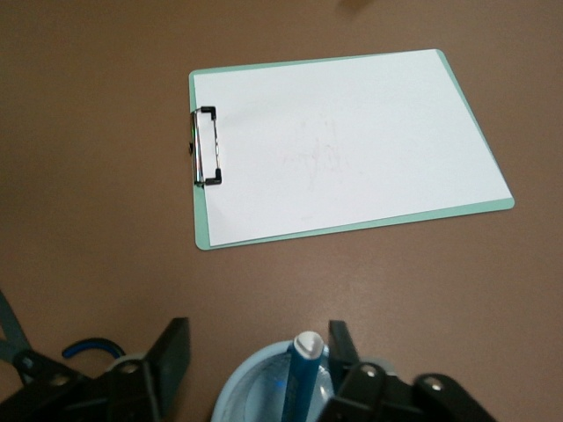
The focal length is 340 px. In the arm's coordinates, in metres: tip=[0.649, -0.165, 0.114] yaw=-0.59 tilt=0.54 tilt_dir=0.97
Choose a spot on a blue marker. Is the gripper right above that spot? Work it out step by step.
Blue marker: at (303, 377)
Spot straight below the gripper: (269, 348)
Gap right in the picture ~ 0.019 m
Gap up in the picture ~ -0.018 m
Picture right, in the arm's axes = (cos(yaw), sin(yaw)) = (cos(-0.59), sin(-0.59)) = (0.831, -0.556)
Picture up, in the arm's axes = (-sin(yaw), cos(yaw)) = (0.556, 0.831)
Move = gap right * picture right + gap up * picture up = 0.019 * (0.831, -0.556) + (-0.018) * (0.556, 0.831) = (0.006, -0.026) m
Goal = tip + move = (0.649, -0.165) + (0.006, -0.026) = (0.655, -0.191) m
Distance to move = sqrt(0.006**2 + (-0.026)**2) = 0.027 m
Lined up (within 0.02 m)? 0.027 >= 0.02, so no
